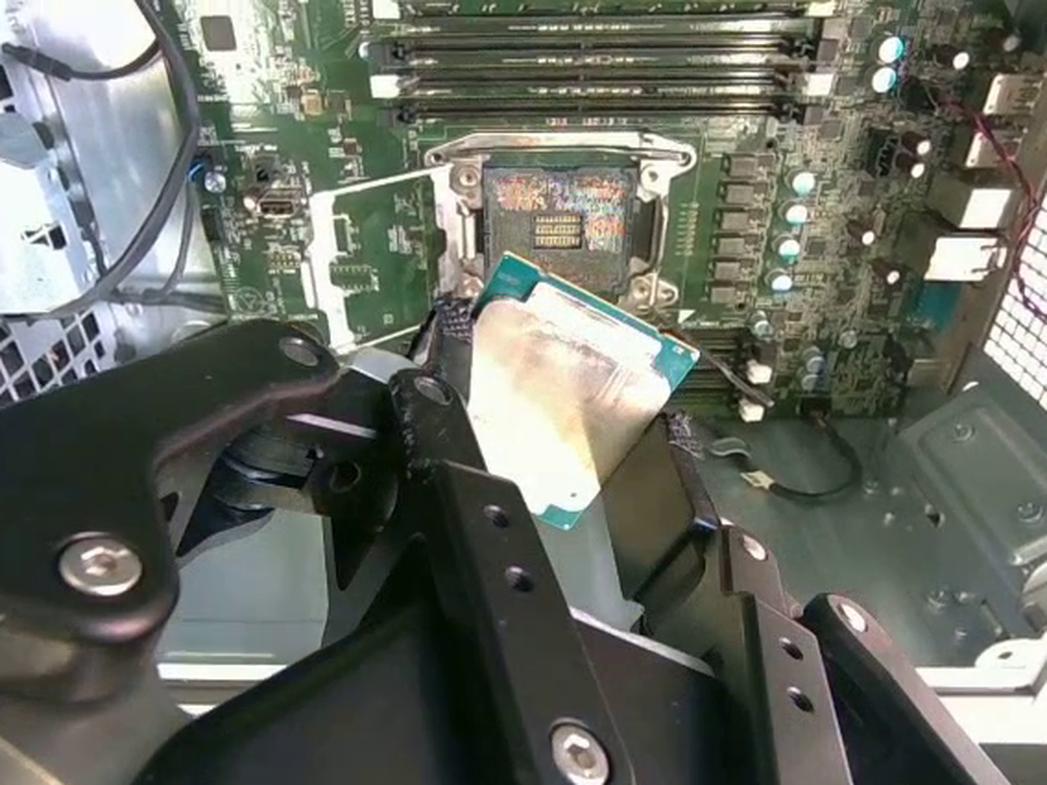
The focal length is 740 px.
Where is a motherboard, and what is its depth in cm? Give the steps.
Position in the image: (752, 174)
Edge pixels: (202, 210), (1012, 210)
Size in the image = 1012 - 202 = 810 px
Real size ≈ 30.2 cm
Distance from the camera = focal length × real size / size in the image = 740 × 30.2 / 810 = 27.6 cm
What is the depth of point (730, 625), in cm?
9.9
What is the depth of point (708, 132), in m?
0.270
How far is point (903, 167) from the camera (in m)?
0.270
